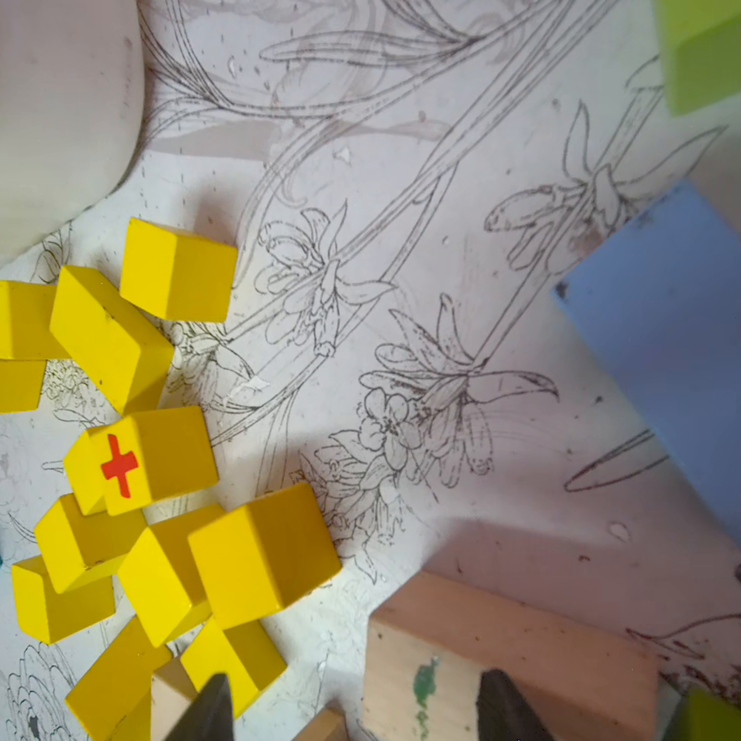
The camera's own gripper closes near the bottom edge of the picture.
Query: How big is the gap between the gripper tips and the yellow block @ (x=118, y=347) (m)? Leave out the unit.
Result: 0.149
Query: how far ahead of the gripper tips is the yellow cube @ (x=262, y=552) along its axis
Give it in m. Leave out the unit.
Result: 0.043
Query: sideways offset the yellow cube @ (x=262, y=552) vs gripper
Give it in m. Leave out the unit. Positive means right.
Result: -0.026
